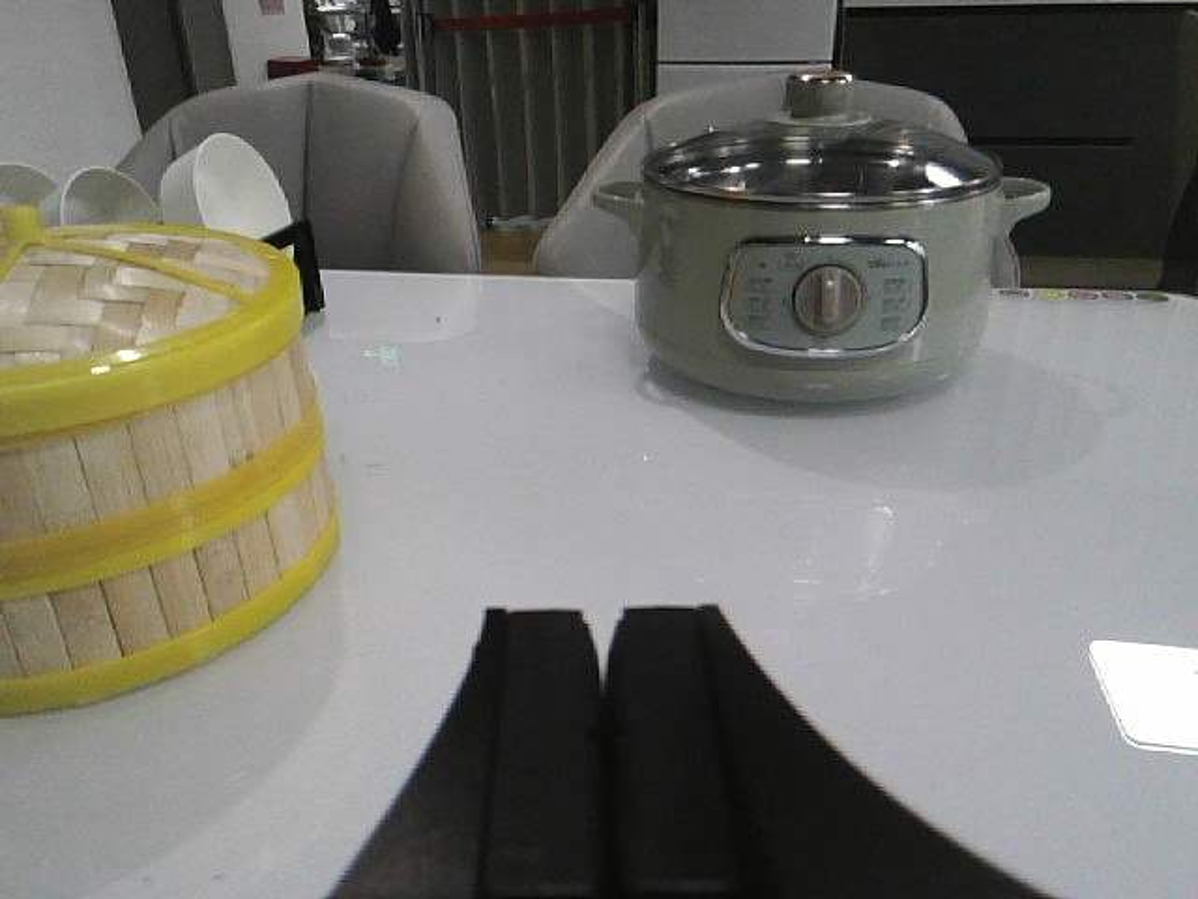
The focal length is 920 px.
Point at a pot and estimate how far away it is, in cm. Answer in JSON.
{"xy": [817, 242], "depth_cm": 53.2}
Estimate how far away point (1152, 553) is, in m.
0.449
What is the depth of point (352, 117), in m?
1.021
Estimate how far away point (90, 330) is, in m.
0.348
